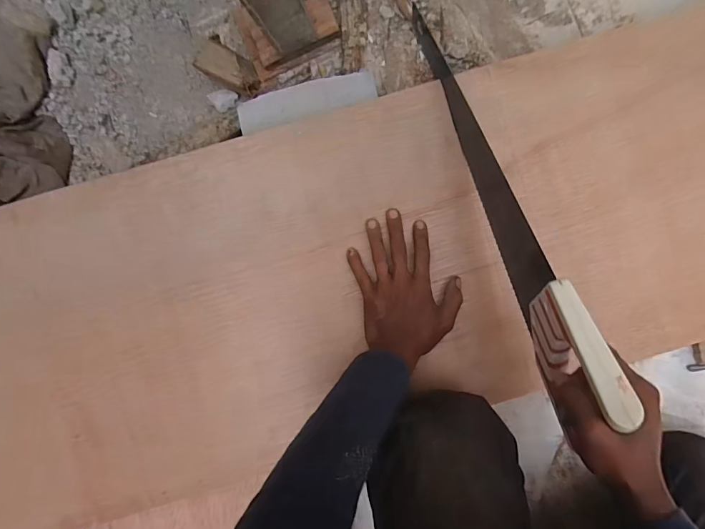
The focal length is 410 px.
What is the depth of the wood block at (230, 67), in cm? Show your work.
Edge pixels: (196, 49), (259, 87)
Physical size ≈ 11.7 cm
Apparent size = √((259 − 196)² + (87 − 49)²) = 74 px
Depth = focal length × physical size / apparent size = 410 × 11.7 / 74 = 64.8 cm
